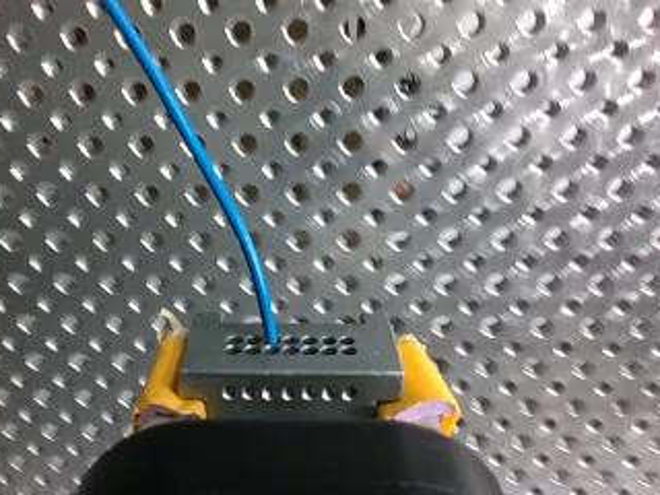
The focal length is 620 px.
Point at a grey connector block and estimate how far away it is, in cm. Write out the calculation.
Location: (318, 376)
Opposite edges: (182, 366), (401, 366)
Span in pixels = 401 - 182 = 219 px
True span ~ 4.5 cm
Distance = focal length * true span / span in pixels = 620 * 4.5 / 219 = 12.7 cm
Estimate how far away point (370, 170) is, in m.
0.237
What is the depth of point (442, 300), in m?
0.257
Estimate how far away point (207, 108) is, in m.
0.232
